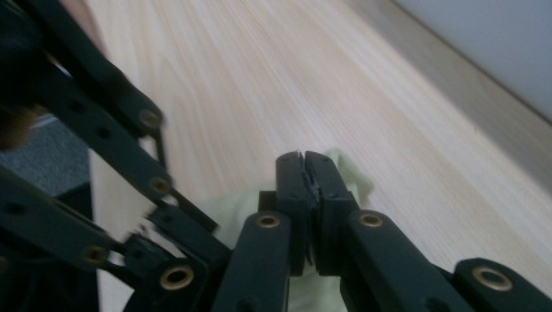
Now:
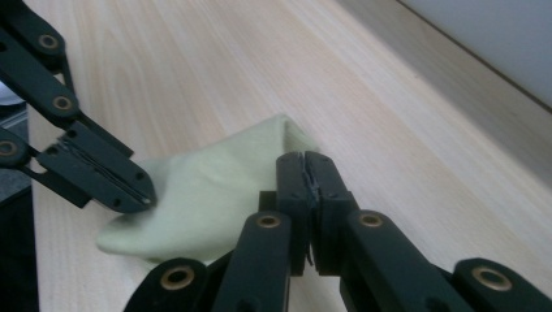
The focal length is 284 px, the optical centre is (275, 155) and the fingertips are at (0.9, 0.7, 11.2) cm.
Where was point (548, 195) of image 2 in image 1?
out of view
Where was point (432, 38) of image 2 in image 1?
[490, 90]
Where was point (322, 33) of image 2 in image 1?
[377, 76]
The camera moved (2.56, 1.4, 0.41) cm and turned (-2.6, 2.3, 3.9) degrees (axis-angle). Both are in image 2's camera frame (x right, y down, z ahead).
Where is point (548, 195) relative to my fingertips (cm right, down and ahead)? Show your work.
Match in image 1: out of view, so can't triangulate
Depth by eye ~ 11.7 cm
Right of the camera ~ 11.4 cm
Down from the camera ~ 1.7 cm
Offset = (right, down, depth) - fingertips = (11.4, 1.7, 11.7) - (0.9, 0.7, 11.2) = (10.5, 1.0, 0.5) cm
Between the fingers? no
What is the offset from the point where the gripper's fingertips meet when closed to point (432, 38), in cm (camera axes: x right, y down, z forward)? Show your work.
Match in image 1: (490, 90)
Lens distortion: small
With the camera's turn undone = (490, 90) rotated by (2.6, -2.3, -3.9) degrees = (470, 64)
Shift in x = 470 - 432 = 38 px
Pixels from centre = 470 - 275 = 195 px
Depth = (focal length * move right - pixels from centre * move ahead) / shift = (284 * 2.56 - 195 * 0.41) / 38 = (727.04 - 79.95) / 38 = 647.09 / 38 = 17.0 cm
Right of the camera = (x - centre x) * depth / focal length = (432 - 275) * 17.0 / 284 = 9.4 cm
Down from the camera = (y - centre y) * depth / focal length = (38 - 155) * 17.0 / 284 = -7.0 cm
Offset = (right, down, depth) - fingertips = (9.4, -7.0, 17.0) - (0.9, 0.7, 11.2) = (8.5, -7.7, 5.8) cm
Between the fingers? no
